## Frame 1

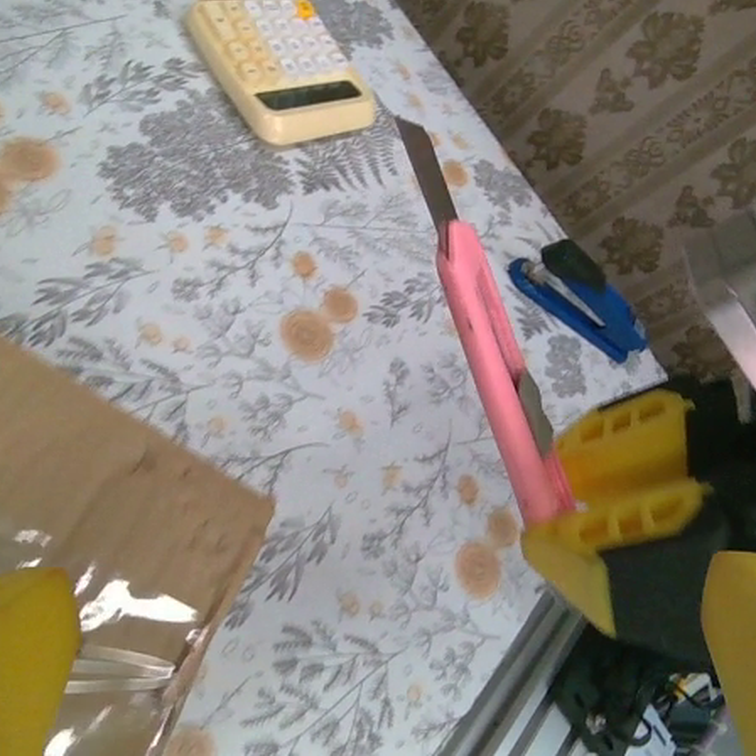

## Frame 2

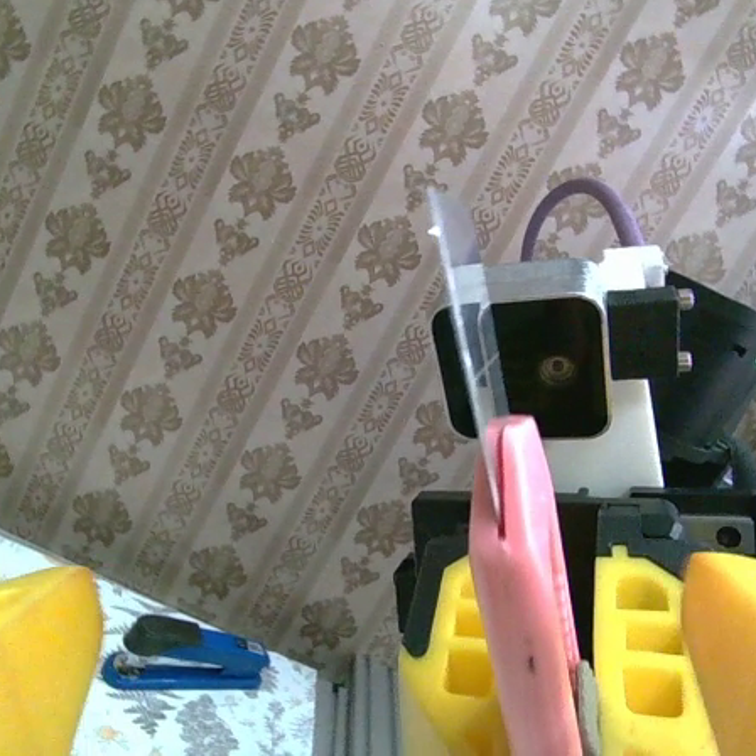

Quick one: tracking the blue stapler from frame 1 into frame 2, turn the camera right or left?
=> left
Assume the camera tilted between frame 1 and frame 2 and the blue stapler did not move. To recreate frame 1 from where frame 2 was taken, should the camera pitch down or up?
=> down
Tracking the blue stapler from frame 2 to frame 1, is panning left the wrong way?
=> yes
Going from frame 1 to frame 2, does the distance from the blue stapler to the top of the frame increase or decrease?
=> increase
